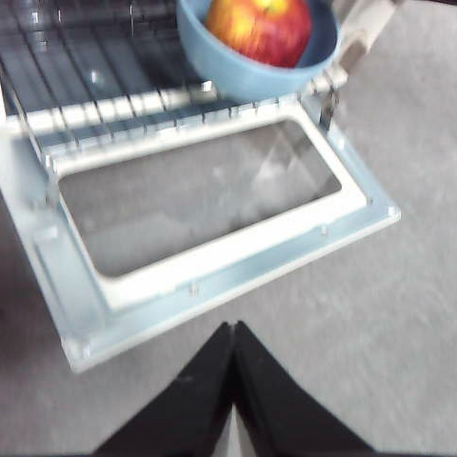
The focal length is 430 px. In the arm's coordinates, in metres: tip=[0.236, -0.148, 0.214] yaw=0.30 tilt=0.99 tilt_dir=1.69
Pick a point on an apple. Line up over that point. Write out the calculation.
Apple: at (268, 30)
Going straight down, the gripper lands at: (154, 445)
Gap right in the picture ≈ 0.043 m
Gap up in the picture ≈ 0.267 m
Picture right, in the arm's axes = (cos(yaw), sin(yaw)) = (cos(0.30), sin(0.30)) = (0.955, 0.296)
Picture up, in the arm's axes = (-sin(yaw), cos(yaw)) = (-0.296, 0.955)
Move = gap right × picture right + gap up × picture up = 0.043 × (0.955, 0.296) + 0.267 × (-0.296, 0.955) = (-0.038, 0.268) m
Target = tip + move = (0.236, -0.148) + (-0.038, 0.268) = (0.198, 0.120) m
Length of the move = √((-0.038)² + 0.268²) = 0.271 m
Lined up before moving (within 0.02 m)? 0.271 ≥ 0.02, so no
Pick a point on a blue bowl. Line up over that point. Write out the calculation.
Blue bowl: at (247, 80)
Going straight down, the gripper lands at: (154, 445)
Gap right in the picture ≈ 0.031 m
Gap up in the picture ≈ 0.229 m
Picture right, in the arm's axes = (cos(yaw), sin(yaw)) = (cos(0.30), sin(0.30)) = (0.955, 0.296)
Picture up, in the arm's axes = (-sin(yaw), cos(yaw)) = (-0.296, 0.955)
Move = gap right × picture right + gap up × picture up = 0.031 × (0.955, 0.296) + 0.229 × (-0.296, 0.955) = (-0.038, 0.228) m
Target = tip + move = (0.236, -0.148) + (-0.038, 0.228) = (0.198, 0.080) m
Length of the move = √((-0.038)² + 0.228²) = 0.231 m
Lined up before moving (within 0.02 m)? 0.231 ≥ 0.02, so no
